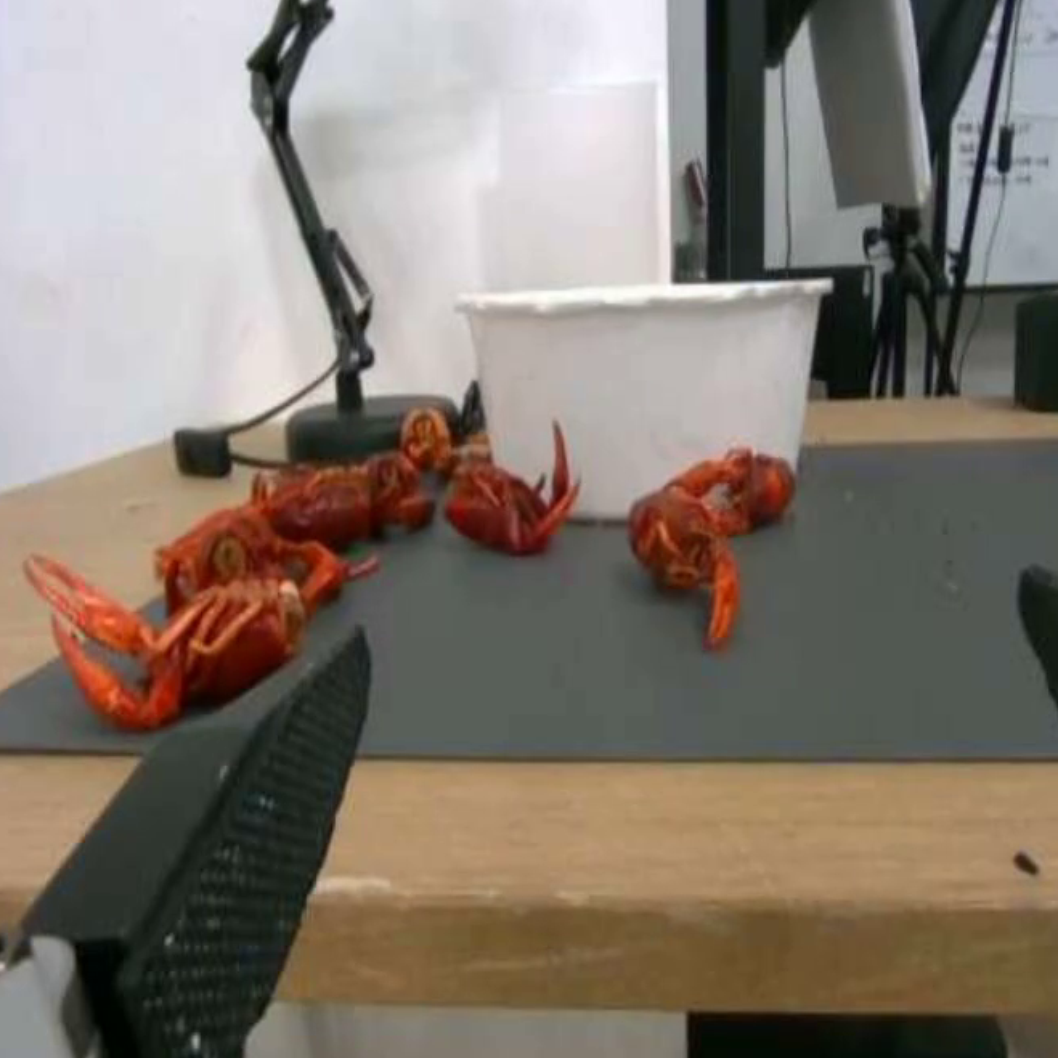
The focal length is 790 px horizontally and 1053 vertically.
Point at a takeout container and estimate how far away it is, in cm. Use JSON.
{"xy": [663, 376], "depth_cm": 38.8}
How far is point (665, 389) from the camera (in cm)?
39.0
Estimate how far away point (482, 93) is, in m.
0.756
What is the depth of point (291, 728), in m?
0.093
